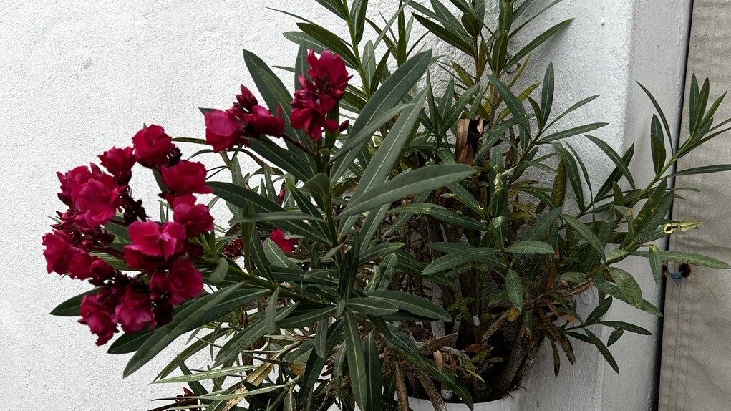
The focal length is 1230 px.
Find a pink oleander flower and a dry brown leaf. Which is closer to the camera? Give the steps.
Pink oleander flower: at (319, 94), depth ≈ 135.8 cm
Dry brown leaf: at (402, 399), depth ≈ 177.1 cm
Depths: 135.8 < 177.1
Answer: pink oleander flower
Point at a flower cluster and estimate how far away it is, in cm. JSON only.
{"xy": [144, 234], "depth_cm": 126.2}
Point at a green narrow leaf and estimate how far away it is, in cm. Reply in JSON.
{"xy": [192, 321], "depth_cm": 137.8}
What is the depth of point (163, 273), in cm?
128.7
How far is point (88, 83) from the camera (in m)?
2.666
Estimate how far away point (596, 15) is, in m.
1.818
